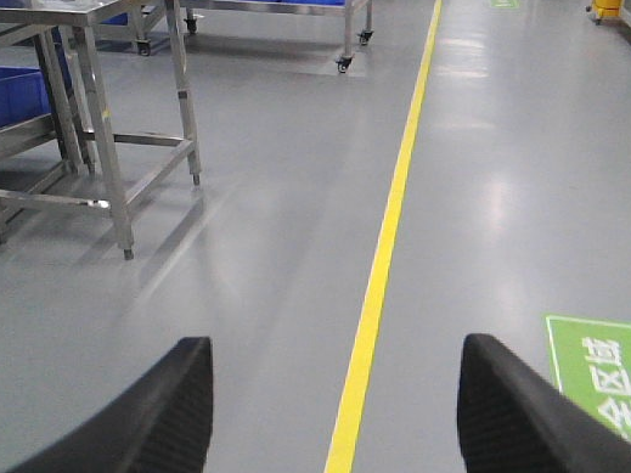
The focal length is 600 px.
Would you say the surface at (281,88) sits under 5 m away from the camera?
yes
What's the straight distance from the surface at (544,180) over to the surface at (93,259)? Answer in m.
1.80 m
Is the surface at (544,180) further back in the scene than the surface at (145,252)?
yes
What's the depth of the surface at (420,361) in this frame? Answer in m.
1.59 m
The surface at (93,259) or the surface at (302,411), which one's closer?
the surface at (302,411)
